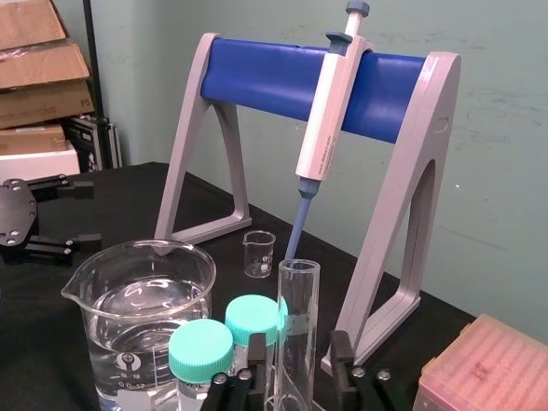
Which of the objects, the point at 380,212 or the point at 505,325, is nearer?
the point at 380,212

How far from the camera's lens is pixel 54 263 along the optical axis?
31.9 cm

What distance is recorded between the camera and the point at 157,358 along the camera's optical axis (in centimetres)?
22.7

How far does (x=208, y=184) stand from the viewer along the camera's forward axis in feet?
2.48

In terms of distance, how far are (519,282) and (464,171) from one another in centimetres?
21.8

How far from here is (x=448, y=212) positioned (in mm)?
691

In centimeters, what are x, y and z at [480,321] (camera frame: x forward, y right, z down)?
(32.9, 19.0, 10.7)

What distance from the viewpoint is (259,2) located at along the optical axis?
2.969 ft

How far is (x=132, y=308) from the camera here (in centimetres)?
26.0

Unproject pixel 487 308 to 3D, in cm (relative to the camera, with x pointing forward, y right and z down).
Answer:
(67.8, 40.4, 19.6)

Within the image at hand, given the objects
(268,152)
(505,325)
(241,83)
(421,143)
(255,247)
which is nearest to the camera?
(421,143)

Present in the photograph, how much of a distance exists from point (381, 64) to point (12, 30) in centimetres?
171.1

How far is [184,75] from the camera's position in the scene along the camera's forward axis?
3.972ft

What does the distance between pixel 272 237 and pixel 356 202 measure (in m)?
0.41

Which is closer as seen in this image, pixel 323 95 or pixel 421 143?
pixel 421 143

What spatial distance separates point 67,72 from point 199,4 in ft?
2.76

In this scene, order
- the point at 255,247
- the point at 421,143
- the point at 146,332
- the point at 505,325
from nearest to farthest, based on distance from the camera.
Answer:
the point at 146,332, the point at 421,143, the point at 505,325, the point at 255,247

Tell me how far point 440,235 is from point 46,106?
1.68 m

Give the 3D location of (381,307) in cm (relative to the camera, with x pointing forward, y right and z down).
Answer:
(40.3, 12.0, 11.3)

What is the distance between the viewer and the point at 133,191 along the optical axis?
2.289 feet

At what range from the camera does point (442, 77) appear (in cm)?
26.5

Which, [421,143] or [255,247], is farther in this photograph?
[255,247]

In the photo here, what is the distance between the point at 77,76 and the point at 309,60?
159.2 centimetres
